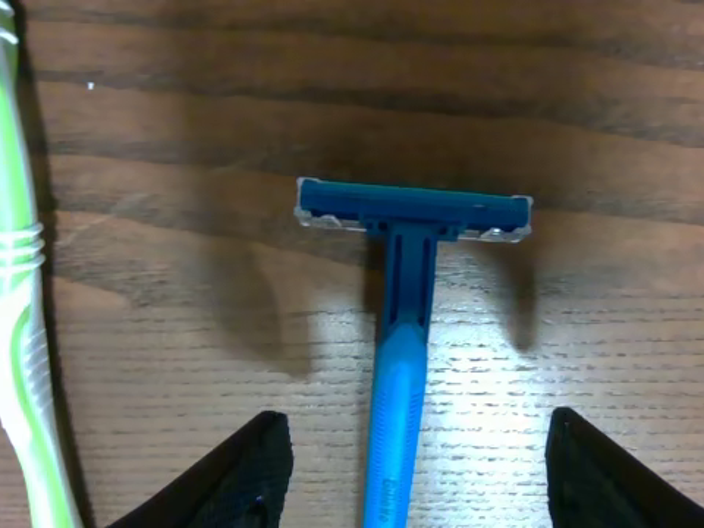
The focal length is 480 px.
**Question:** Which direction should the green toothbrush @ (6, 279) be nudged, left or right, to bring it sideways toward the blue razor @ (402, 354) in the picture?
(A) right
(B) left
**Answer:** A

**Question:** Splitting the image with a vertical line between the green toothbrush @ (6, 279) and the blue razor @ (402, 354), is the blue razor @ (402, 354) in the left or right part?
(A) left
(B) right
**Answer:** B

